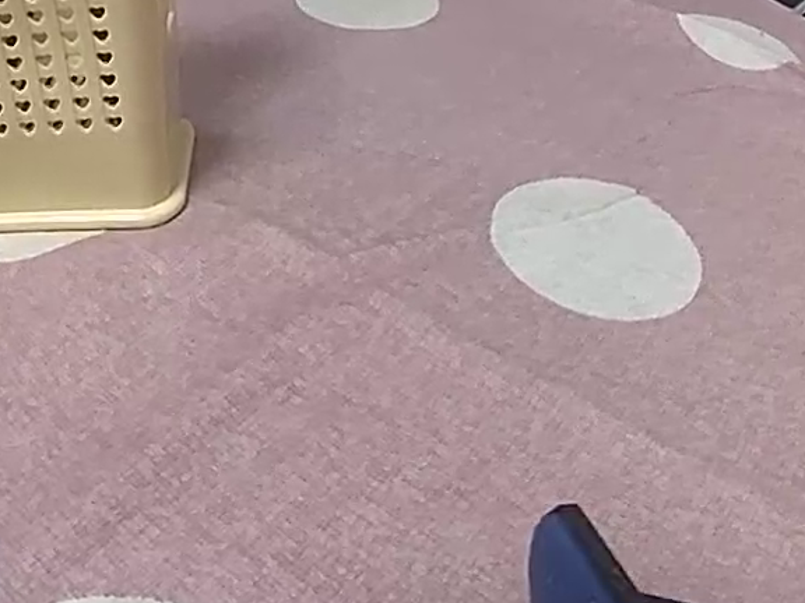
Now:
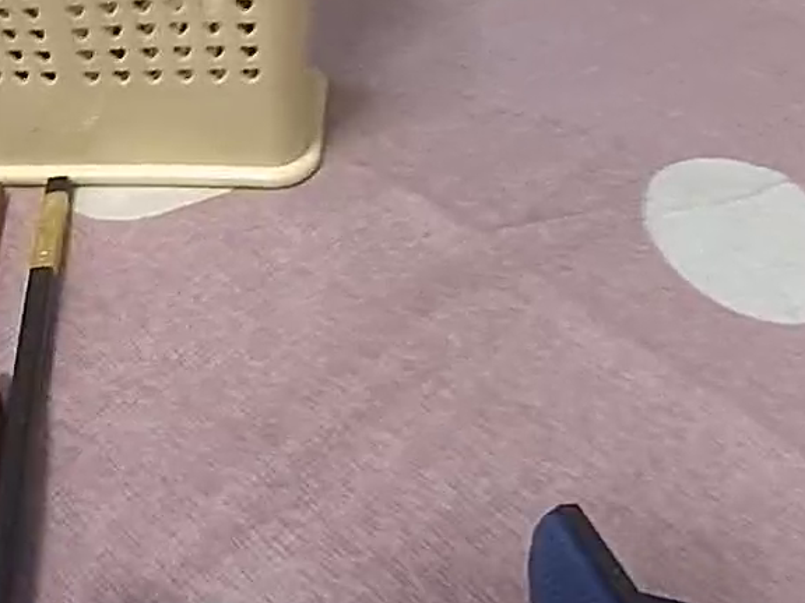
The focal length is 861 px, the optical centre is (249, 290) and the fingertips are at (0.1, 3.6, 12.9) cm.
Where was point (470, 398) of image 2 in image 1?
[321, 402]
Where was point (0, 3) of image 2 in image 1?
out of view
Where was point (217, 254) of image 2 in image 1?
[90, 288]
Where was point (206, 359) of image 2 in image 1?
[79, 380]
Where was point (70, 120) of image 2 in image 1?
out of view
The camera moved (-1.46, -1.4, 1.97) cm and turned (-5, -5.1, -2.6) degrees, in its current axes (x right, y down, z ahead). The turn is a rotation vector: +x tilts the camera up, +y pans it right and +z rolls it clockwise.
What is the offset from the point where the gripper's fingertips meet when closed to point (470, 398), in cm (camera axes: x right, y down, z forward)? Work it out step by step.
In image 1: (321, 402)
Lens distortion: too large to triangulate
Depth by eye: about 19.1 cm
Right of the camera: about 5.1 cm
Down from the camera: about 2.5 cm
Offset = (right, down, depth) - fingertips = (5.1, 2.5, 19.1) - (0.1, 3.6, 12.9) = (5.0, -1.1, 6.2) cm
Between the fingers? no
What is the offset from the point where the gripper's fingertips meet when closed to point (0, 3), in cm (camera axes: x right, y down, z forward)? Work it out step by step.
In image 1: out of view, so can't triangulate
Depth by eye: about 21.3 cm
Right of the camera: about -6.6 cm
Down from the camera: about -7.6 cm
Offset = (right, down, depth) - fingertips = (-6.6, -7.6, 21.3) - (0.1, 3.6, 12.9) = (-6.7, -11.2, 8.4) cm
Between the fingers? no
